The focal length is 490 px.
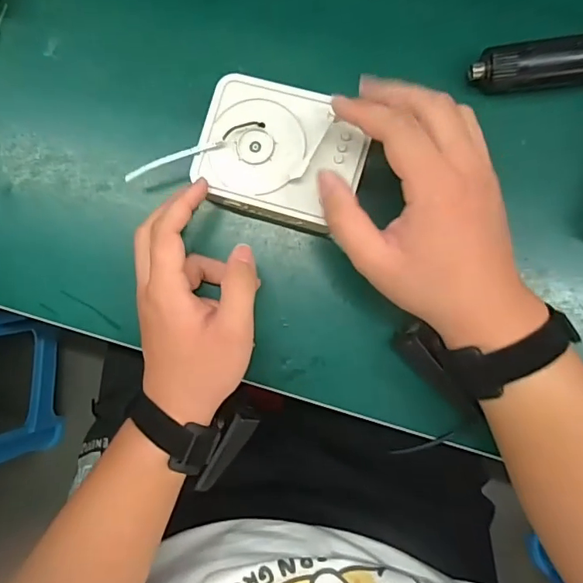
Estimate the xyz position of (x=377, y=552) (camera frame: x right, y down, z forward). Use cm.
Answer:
(6.5, 21.3, 44.4)

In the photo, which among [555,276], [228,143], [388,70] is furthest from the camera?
[388,70]

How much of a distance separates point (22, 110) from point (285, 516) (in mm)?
454

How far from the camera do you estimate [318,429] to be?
0.510 meters

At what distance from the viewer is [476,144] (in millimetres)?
314

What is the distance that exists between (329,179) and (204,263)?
12.9cm

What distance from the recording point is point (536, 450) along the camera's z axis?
14.08 inches

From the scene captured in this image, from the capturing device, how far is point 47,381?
39.54 inches

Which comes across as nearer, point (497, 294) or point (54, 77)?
point (497, 294)

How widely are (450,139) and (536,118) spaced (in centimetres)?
17.6

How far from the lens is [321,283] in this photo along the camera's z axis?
416 millimetres

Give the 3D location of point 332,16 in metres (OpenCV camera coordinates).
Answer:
(0.038, -0.268, 0.462)

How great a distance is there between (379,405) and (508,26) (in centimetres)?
35.1

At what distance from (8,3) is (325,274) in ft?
1.268

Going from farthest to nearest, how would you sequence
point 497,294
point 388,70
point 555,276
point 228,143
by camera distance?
point 388,70, point 555,276, point 228,143, point 497,294

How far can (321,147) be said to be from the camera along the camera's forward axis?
36.9cm

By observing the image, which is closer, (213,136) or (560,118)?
(213,136)

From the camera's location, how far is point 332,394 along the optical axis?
1.380 feet

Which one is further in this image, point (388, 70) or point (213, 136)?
point (388, 70)

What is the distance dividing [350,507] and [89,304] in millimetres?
315

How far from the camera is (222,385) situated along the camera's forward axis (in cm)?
34.7

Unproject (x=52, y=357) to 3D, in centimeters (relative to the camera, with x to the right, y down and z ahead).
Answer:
(-52.9, 14.4, 101.3)

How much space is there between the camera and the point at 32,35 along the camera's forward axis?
1.310 ft
